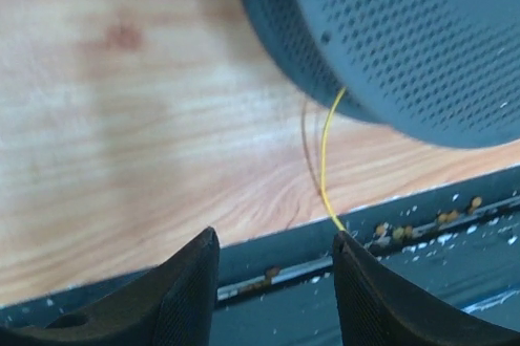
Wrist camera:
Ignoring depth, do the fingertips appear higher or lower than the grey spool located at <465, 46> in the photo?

lower

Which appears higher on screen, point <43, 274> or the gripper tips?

the gripper tips

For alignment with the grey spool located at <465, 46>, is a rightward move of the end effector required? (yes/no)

yes

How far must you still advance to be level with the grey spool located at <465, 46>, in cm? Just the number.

8.4

